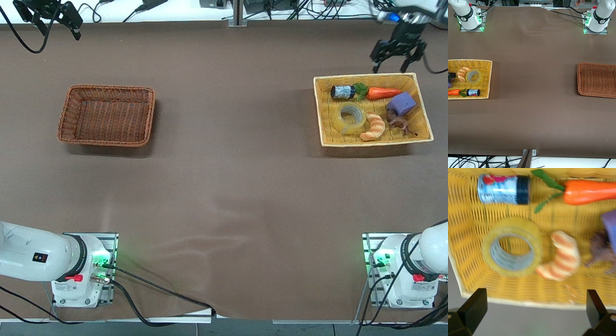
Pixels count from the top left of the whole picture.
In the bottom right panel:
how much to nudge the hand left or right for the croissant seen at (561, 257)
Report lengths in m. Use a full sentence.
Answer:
The horizontal offset in the image from the tool tip to the croissant seen at (561, 257) is 0.036 m right.
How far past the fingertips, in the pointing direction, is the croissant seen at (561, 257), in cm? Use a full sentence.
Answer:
Only counting the approach direction, the croissant seen at (561, 257) is forward of the fingertip plane by 17.1 cm.
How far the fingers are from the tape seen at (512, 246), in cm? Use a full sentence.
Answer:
The straight-line distance between the gripper tips and the tape seen at (512, 246) is 21.7 cm.
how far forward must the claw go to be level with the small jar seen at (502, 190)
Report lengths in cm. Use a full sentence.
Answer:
The remaining forward travel before the fingers are even with the small jar seen at (502, 190) is 11.0 cm.
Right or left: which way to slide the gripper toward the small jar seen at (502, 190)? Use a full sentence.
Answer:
Relative to my fingers, the small jar seen at (502, 190) is on my left.
